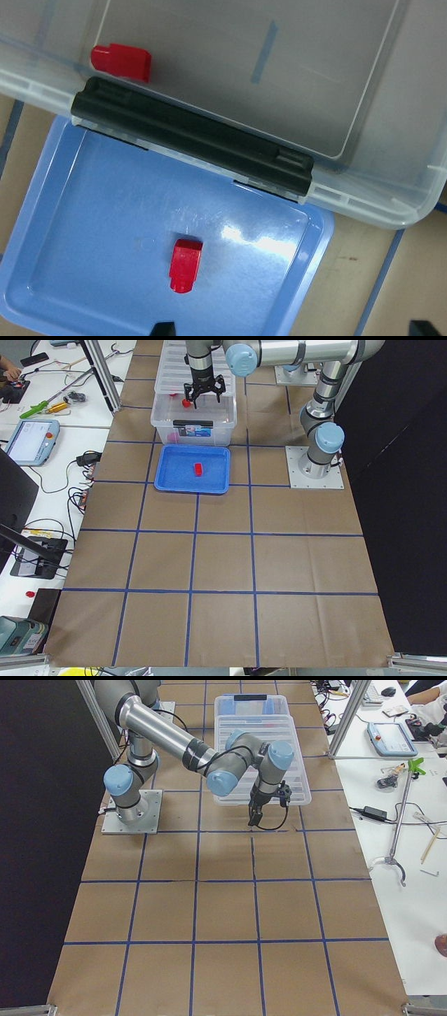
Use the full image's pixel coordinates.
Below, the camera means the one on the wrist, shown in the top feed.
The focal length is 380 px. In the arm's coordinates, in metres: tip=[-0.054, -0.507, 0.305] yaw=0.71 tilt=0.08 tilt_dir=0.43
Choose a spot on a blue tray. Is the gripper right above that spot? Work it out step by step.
Blue tray: at (98, 237)
Spot straight below the gripper: (254, 204)
Error right in the image ≈ -0.185 m
Error up in the image ≈ -0.035 m
Image right, in the arm's axes = (cos(yaw), sin(yaw)) = (cos(0.71), sin(0.71)) = (0.758, 0.652)
Image up, in the arm's axes = (-sin(yaw), cos(yaw)) = (-0.652, 0.758)
Move = error right · image right + error up · image up = -0.185 · (0.758, 0.652) + (-0.035) · (-0.652, 0.758) = (-0.117, -0.147) m
Goal = tip + move = (-0.054, -0.507) + (-0.117, -0.147) = (-0.171, -0.654) m
Distance to move = √((-0.117)² + (-0.147)²) = 0.188 m
Lined up (within 0.02 m)? 0.188 ≥ 0.02, so no
